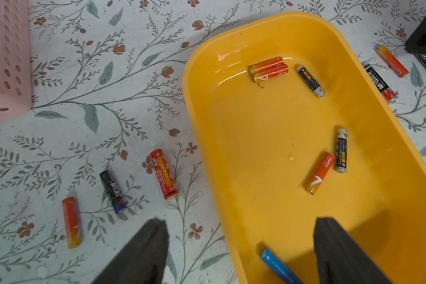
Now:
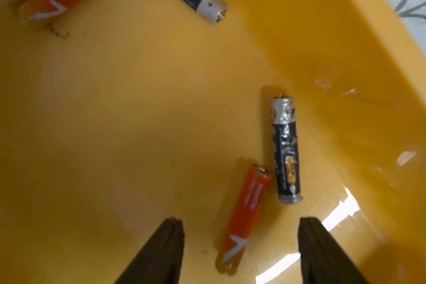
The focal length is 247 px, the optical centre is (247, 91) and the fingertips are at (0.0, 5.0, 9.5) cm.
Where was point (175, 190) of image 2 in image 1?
[292, 154]
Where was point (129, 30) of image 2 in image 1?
[287, 91]
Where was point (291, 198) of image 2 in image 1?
[342, 168]
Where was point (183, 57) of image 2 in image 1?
[305, 106]
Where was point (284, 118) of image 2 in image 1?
[342, 136]
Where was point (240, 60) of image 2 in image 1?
[327, 112]
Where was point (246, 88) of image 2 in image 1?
[328, 124]
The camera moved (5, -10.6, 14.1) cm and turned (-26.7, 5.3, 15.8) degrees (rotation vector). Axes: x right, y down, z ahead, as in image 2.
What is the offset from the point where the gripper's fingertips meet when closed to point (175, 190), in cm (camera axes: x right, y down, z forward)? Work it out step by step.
In image 1: (292, 154)
Lens distortion: small
With the camera's turn undone = (292, 154) rotated by (26.7, -5.3, -15.8) degrees = (268, 27)
Disparity in y = 27 − 190 = -163 px
Pixels from centre = 27 − 91 = -64 px
Depth = (focal length × move down − pixels from centre × move ahead) / disparity = (247 × (-10.6) − (-64) × 14.1) / (-163) = (-2618.2 − (-902.4)) / (-163) = -1715.8 / (-163) = 10.5 cm
Right of the camera ≈ -3.1 cm
Down from the camera ≈ 4.0 cm
From the fingertips = (right, down, depth) − fingertips = (-3.1, 4.0, 10.5) − (0.0, 5.0, 9.5) = (-3.1, -1.0, 1.0) cm
If I closed now, would that point be between the fingertips? maybe
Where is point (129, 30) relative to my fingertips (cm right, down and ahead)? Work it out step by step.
In image 1: (287, 91)
Lens distortion: small
With the camera's turn undone = (287, 91) rotated by (26.7, -5.3, -15.8) degrees = (248, -41)
Disparity in x = 248 − 129 = 119 px
Pixels from centre = 248 − 247 = 1 px
Depth = (focal length × move right − pixels from centre × move ahead) / disparity = (247 × 5 − 1 × 14.1) / 119 = (1235 − 14.1) / 119 = 1220.9 / 119 = 10.3 cm
Right of the camera = (x − centre x) × depth / focal length = (129 − 247) × 10.3 / 247 = -4.9 cm
Down from the camera = (y − centre y) × depth / focal length = (30 − 91) × 10.3 / 247 = -2.5 cm
From the fingertips = (right, down, depth) − fingertips = (-4.9, -2.5, 10.3) − (0.0, 5.0, 9.5) = (-4.9, -7.5, 0.8) cm
If I closed now, would that point be between the fingertips? no
